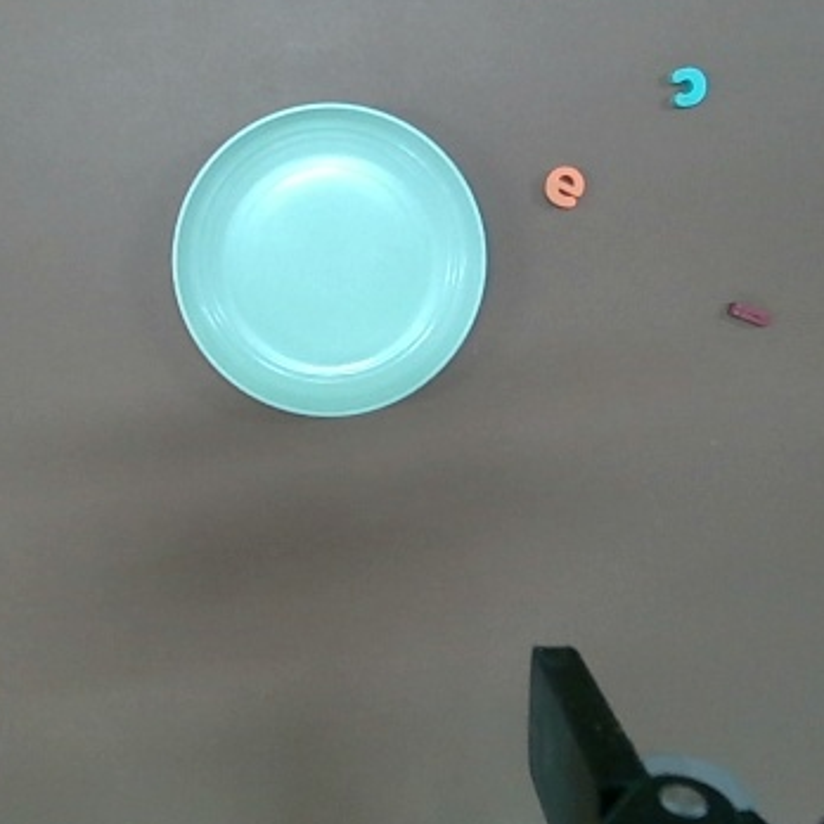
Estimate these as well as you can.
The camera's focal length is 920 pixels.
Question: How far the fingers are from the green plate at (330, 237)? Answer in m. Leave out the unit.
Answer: 0.45

